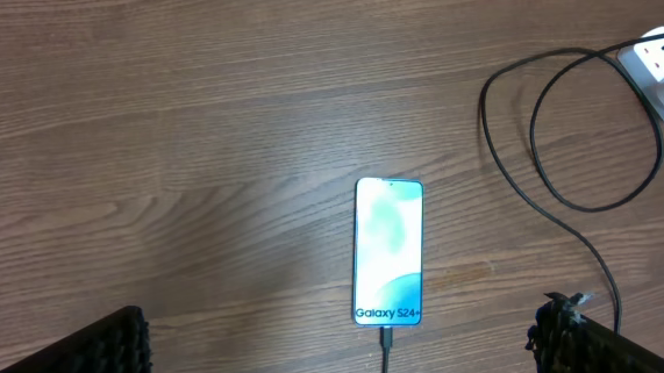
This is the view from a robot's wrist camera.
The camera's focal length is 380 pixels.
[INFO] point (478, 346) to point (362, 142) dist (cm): 26.6
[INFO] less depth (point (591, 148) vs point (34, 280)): point (34, 280)
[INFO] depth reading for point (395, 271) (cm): 40.9
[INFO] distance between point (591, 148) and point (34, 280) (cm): 63.9
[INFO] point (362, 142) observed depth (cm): 42.7
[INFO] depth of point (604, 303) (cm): 44.9
